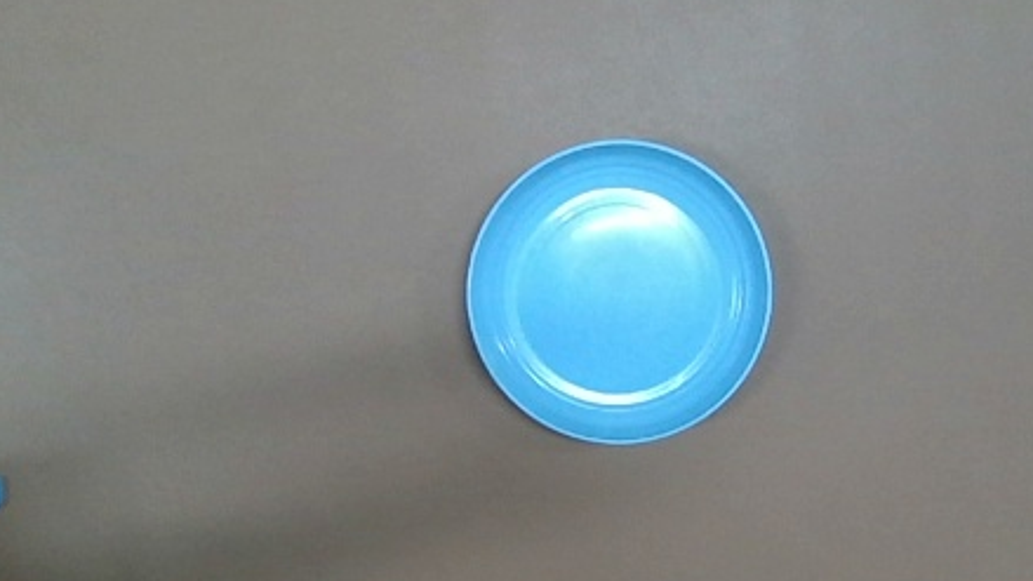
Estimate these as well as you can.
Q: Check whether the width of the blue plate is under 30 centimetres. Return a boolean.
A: True
